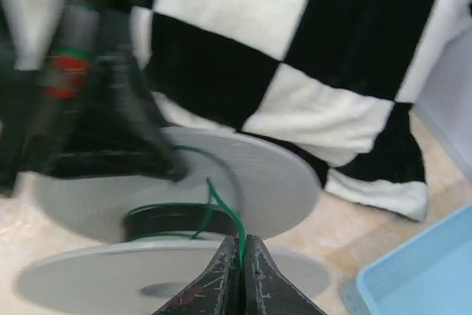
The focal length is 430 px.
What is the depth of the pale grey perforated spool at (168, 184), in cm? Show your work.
Real size ≈ 18.0 cm
Edge pixels: (35, 189), (317, 179)
Size in the image = sqrt((317 - 35)^2 + (189 - 179)^2) = 282 px
Depth = focal length * real size / size in the image = 430 * 18.0 / 282 = 27.4 cm
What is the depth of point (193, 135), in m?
0.233
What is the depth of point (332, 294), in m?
0.535
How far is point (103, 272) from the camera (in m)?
0.234
